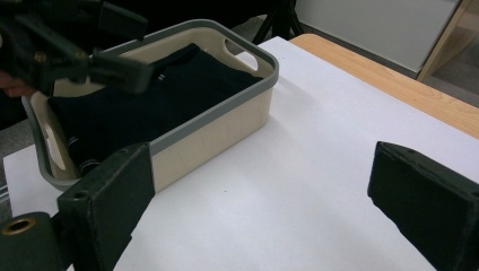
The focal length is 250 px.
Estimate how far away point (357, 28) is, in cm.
138.0
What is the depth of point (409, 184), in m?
0.076
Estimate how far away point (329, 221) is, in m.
0.252
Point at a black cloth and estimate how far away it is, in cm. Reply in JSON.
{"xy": [110, 119], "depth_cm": 29.8}
